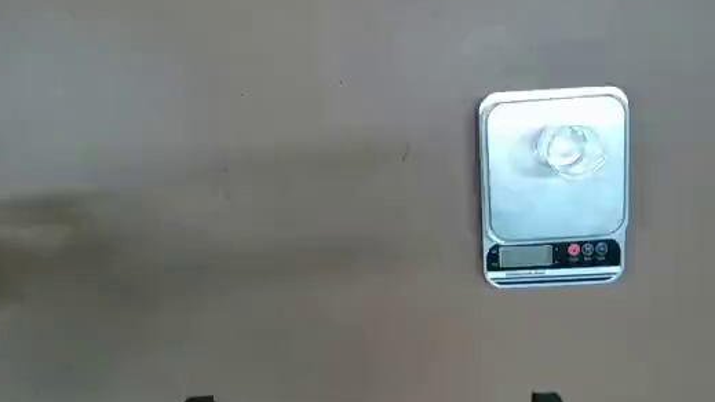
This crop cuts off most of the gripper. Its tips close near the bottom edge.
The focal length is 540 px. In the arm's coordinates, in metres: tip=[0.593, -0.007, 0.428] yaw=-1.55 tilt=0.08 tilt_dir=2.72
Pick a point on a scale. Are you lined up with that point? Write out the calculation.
Scale: pixel (554, 146)
Where the gripper would land: (415, 186)
Gap right in the image ~ 0.136 m
Gap up in the image ~ 0.043 m
Image right, in the arm's axes = (cos(yaw), sin(yaw)) = (cos(-1.55), sin(-1.55)) = (0.021, -1.000)
Image up, in the arm's axes = (-sin(yaw), cos(yaw)) = (1.000, 0.021)
Move = gap right * image right + gap up * image up = 0.136 * (0.021, -1.000) + 0.043 * (1.000, 0.021) = (0.046, -0.135) m
Target = tip + move = (0.593, -0.007) + (0.046, -0.135) = (0.639, -0.142) m
Length of the move = sqrt(0.046**2 + (-0.135)**2) = 0.143 m
Lined up (within 0.02 m)? 0.143 >= 0.02, so no
